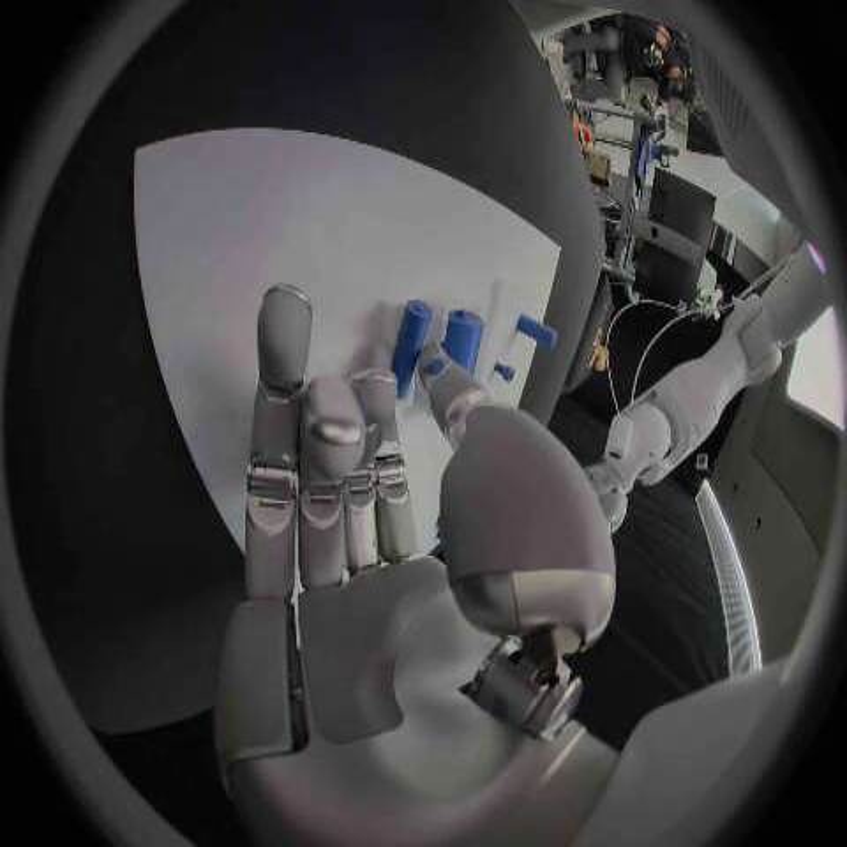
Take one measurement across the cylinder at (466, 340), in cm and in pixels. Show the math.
Actual size ≈ 2.3 cm
Opposite edges: (445, 335), (479, 344)
Size in the image = sqrt((479 - 445)^2 + (344 - 335)^2) = 35 px
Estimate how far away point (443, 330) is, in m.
0.167
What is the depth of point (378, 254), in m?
0.111
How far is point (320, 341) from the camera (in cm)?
11.1
